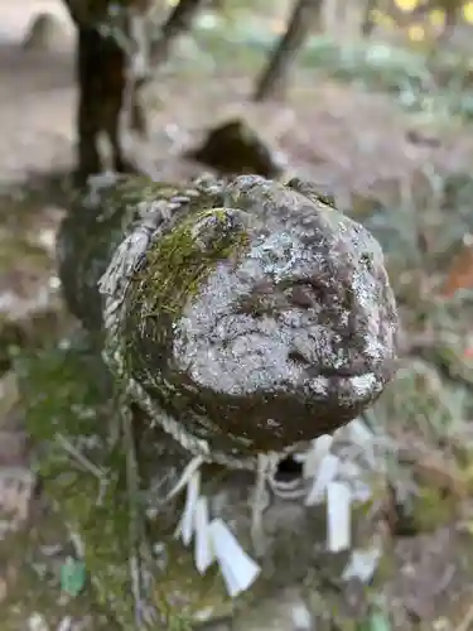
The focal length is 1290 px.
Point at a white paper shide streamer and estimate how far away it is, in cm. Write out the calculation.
Pixel: (213, 542)
Endpoints: (179, 485), (245, 589)
Size in the image = sqrt((245 - 179)^2 + (589 - 485)^2) = 123 px
Real size: about 13.0 cm
Distance from the camera = focal length * real size / size in the image = 1290 * 13.0 / 123 = 136.3 cm
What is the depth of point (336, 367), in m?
1.045
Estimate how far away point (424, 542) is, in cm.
166.9
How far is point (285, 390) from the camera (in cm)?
104.1
